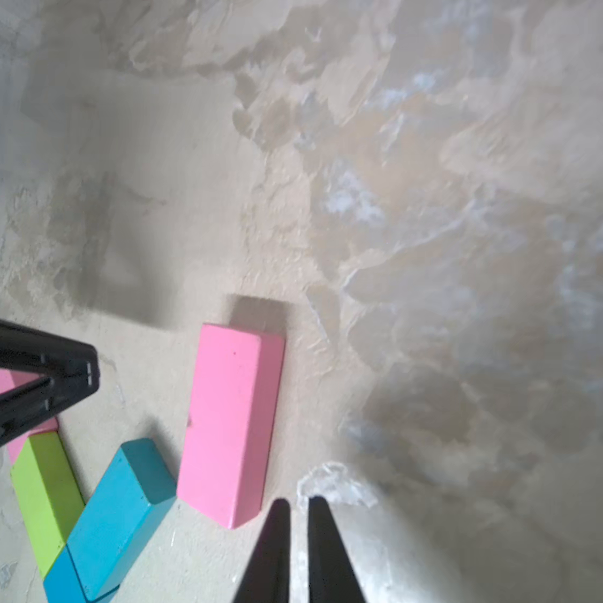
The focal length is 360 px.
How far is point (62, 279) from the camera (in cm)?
21.7
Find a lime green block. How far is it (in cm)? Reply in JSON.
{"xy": [49, 496], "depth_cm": 17.9}
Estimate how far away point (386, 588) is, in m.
0.10
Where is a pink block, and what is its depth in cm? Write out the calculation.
Pixel: (238, 367)
Edges: (215, 520), (244, 331)
Size in the image = √((244 − 215)² + (520 − 331)²) = 191 px
Actual size ≈ 6.1 cm
Distance = focal length × actual size ÷ size in the image = 360 × 6.1 ÷ 191 = 11.5 cm
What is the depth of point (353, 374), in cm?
11.6
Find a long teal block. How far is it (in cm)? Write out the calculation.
Pixel: (135, 494)
Edges: (81, 585), (159, 453)
Size in the image = √((159 − 81)² + (585 − 453)²) = 153 px
Actual size ≈ 6.4 cm
Distance = focal length × actual size ÷ size in the image = 360 × 6.4 ÷ 153 = 15.1 cm
